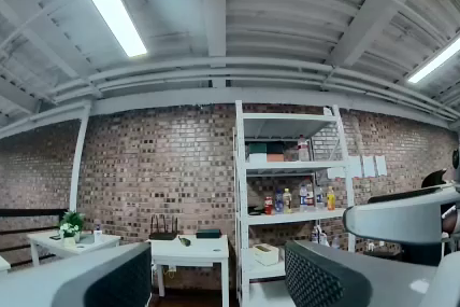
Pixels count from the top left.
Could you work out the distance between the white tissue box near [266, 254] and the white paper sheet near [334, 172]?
About 57.8 in.

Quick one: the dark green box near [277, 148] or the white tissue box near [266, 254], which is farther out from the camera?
The dark green box.

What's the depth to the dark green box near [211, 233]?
About 62.4 in.

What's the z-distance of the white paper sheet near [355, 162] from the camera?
About 74.4 in.

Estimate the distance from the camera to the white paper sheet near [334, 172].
About 72.7 in.

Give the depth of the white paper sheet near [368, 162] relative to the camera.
About 74.2 in.

